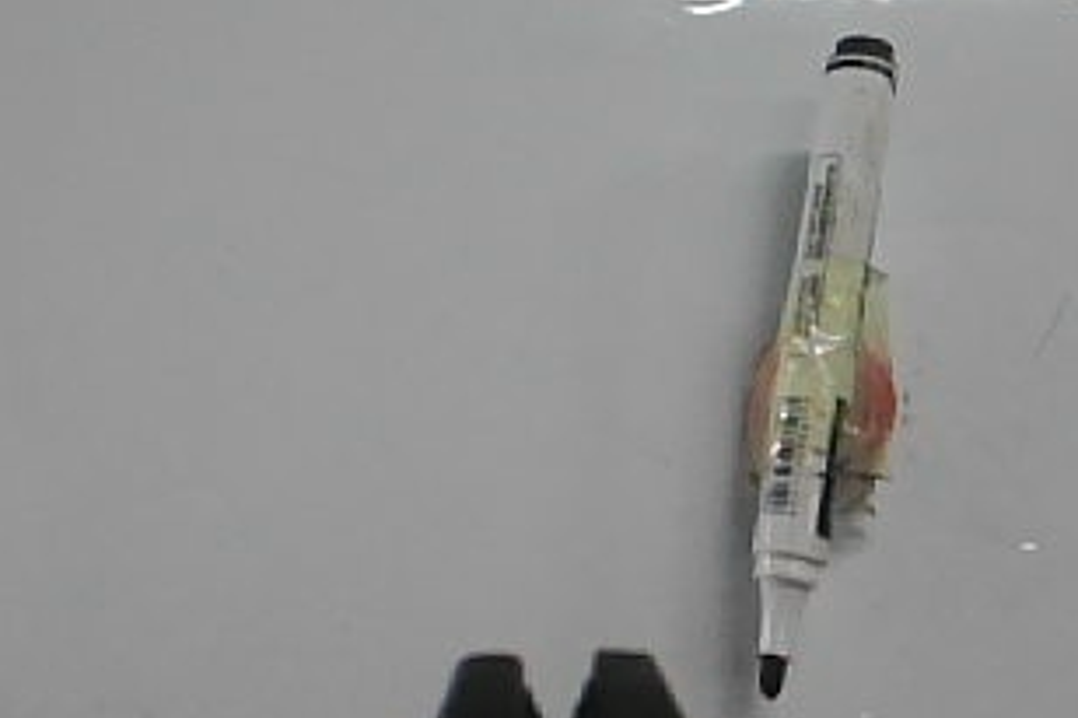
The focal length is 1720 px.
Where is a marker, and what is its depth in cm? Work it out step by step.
Pixel: (820, 323)
Edge pixels: (775, 696), (858, 36)
Span in the image = √((858 − 775)² + (696 − 36)²) = 665 px
True span ≈ 13.5 cm
Depth = focal length × true span ÷ span in the image = 1720 × 13.5 ÷ 665 = 34.9 cm
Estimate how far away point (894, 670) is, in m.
0.343
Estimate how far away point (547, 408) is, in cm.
36.0
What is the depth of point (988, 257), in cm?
37.6
